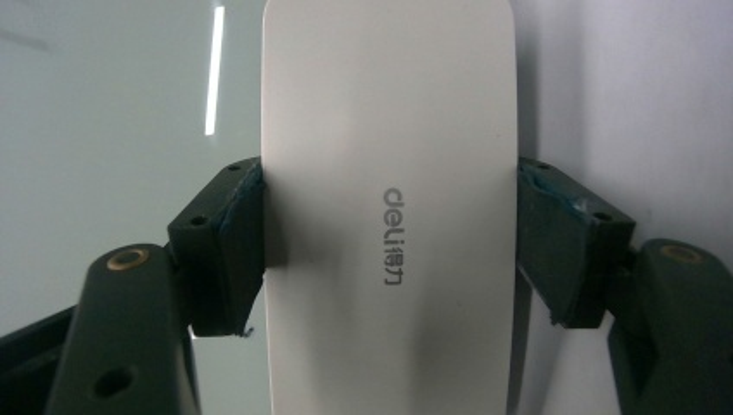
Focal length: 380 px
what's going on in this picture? two dark gripper fingers are on either side of a smooth white object with rounded corners and a deli logo.
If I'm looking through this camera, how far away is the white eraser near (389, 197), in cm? 9.4
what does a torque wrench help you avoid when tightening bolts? over- or under-tightening them
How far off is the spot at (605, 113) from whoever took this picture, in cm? 9.2
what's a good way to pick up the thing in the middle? gently squeeze its long sides
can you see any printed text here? yes, there's some grey lettering near the middle.
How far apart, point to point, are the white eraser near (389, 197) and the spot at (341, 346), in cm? 4.0
